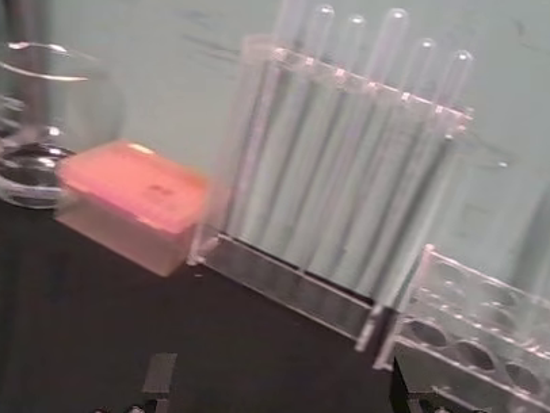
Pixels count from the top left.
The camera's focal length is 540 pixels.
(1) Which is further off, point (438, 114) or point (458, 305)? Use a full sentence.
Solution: Of the pair point (438, 114) and point (458, 305), the one farther out is point (458, 305).
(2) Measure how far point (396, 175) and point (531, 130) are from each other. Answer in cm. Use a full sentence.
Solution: Measured point to point, point (396, 175) and point (531, 130) are 9.9 centimetres apart.
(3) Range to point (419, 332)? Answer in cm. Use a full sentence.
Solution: Point (419, 332) lies at roughly 39.3 centimetres from the camera.
